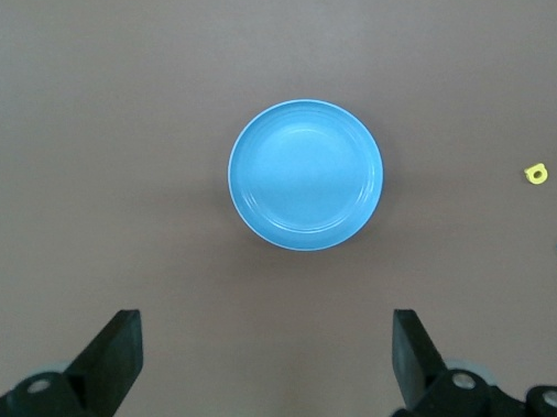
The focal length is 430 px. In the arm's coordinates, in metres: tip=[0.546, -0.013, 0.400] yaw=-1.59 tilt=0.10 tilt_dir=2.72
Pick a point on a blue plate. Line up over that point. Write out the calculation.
Blue plate: pixel (305, 166)
Spot straight below the gripper: (298, 151)
Error right in the picture ≈ 0.008 m
Error up in the picture ≈ -0.021 m
Picture right, in the arm's axes = (cos(yaw), sin(yaw)) = (cos(-1.59), sin(-1.59)) = (-0.019, -1.000)
Picture up, in the arm's axes = (-sin(yaw), cos(yaw)) = (1.000, -0.019)
Move = error right * picture right + error up * picture up = 0.008 * (-0.019, -1.000) + (-0.021) * (1.000, -0.019) = (-0.021, -0.008) m
Target = tip + move = (0.546, -0.013) + (-0.021, -0.008) = (0.525, -0.021) m
Distance to move = sqrt((-0.021)^2 + (-0.008)^2) = 0.022 m
Lined up before moving (within 0.02 m)? 0.022 >= 0.02, so no
